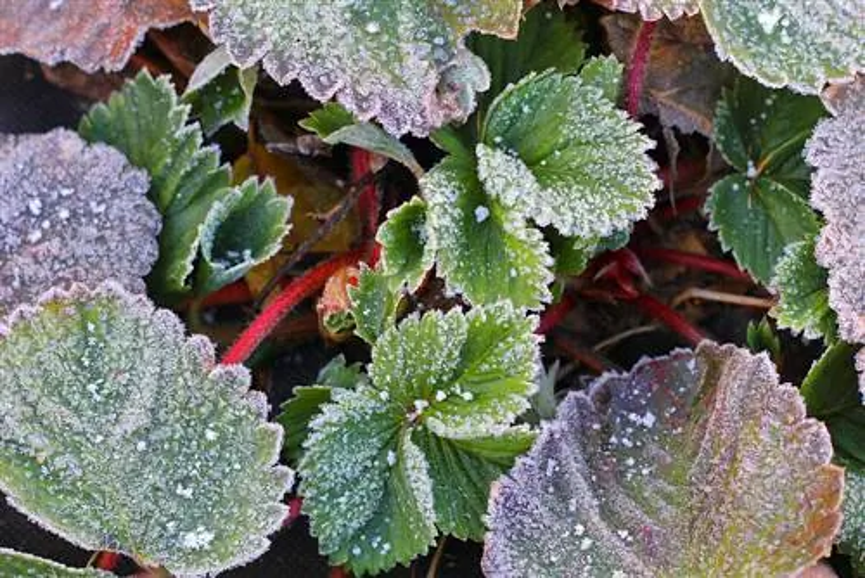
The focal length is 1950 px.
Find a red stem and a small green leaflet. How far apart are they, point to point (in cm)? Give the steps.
Red stem: at (286, 305), depth ≈ 40.8 cm
Small green leaflet: at (189, 191), depth ≈ 41.4 cm
Offset in the image plane ≈ 3.2 cm
Depth offset = 41.4 - 40.8 = 0.6 cm
Distance = sqrt(offset in the image plane^2 + depth offset^2) = sqrt(3.2^2 + 0.6^2) = 3.3 cm
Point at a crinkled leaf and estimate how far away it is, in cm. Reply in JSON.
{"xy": [566, 156], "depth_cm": 38.6}
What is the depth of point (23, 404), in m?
0.371
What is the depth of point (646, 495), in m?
0.380
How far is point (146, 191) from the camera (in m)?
0.411
